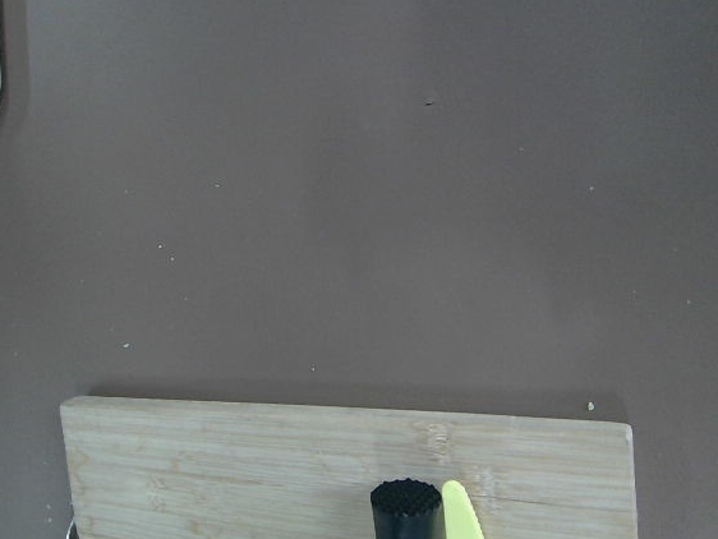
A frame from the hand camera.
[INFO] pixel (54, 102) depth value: 379 millimeters
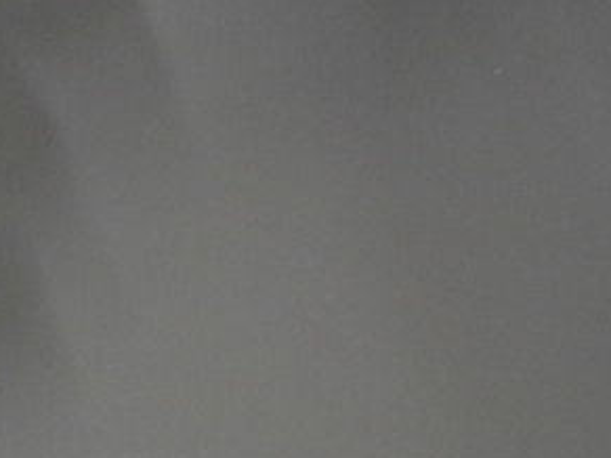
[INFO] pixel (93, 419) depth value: 413 millimeters
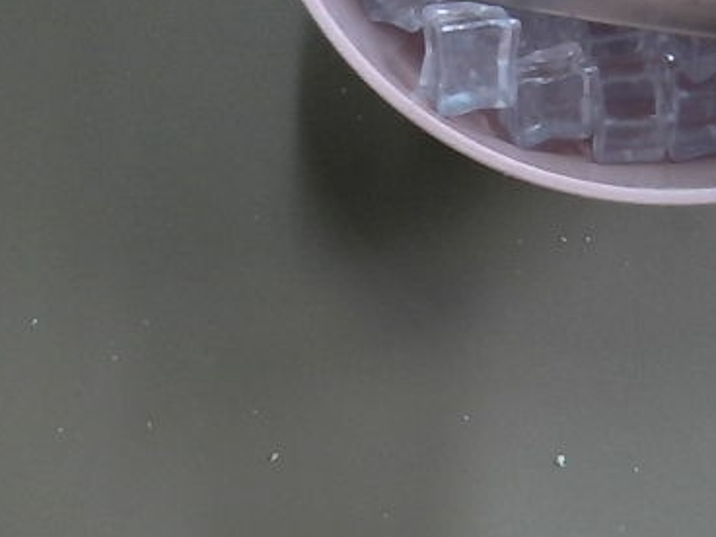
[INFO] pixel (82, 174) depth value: 326 millimeters
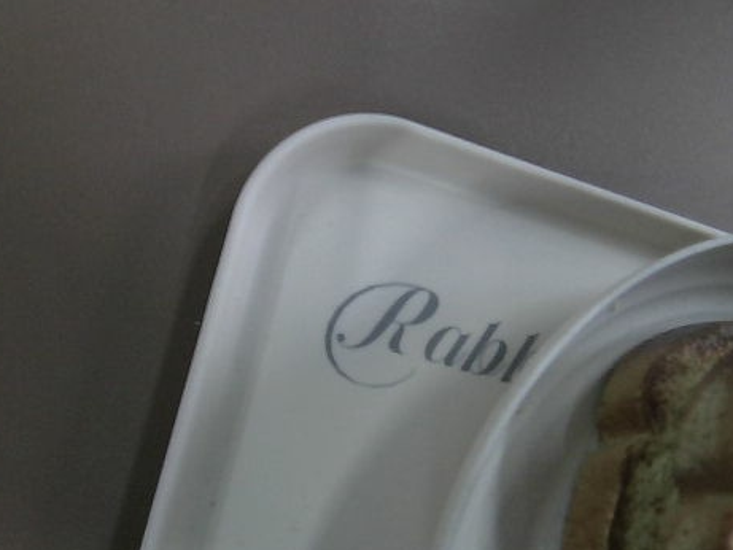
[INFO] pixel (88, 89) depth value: 176 millimeters
